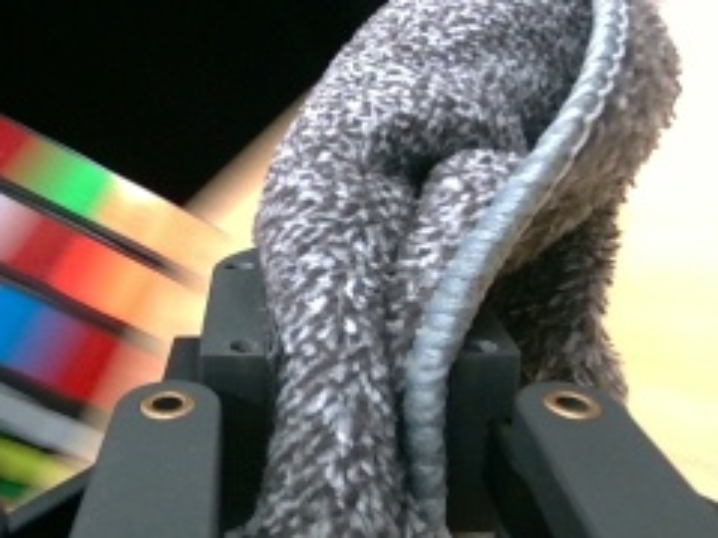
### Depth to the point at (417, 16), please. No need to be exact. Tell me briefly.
It's about 10 cm away.

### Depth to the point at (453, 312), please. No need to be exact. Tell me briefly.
It's about 8 cm away.

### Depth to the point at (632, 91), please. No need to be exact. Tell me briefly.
It's about 9 cm away.

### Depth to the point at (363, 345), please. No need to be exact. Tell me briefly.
It's about 8 cm away.

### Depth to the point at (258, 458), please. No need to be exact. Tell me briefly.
It's about 8 cm away.

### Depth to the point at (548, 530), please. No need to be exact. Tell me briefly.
It's about 7 cm away.

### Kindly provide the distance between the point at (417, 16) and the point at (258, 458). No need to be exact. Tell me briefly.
About 7 cm, straight-line.

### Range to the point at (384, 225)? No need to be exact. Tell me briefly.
I'd estimate 9 cm.

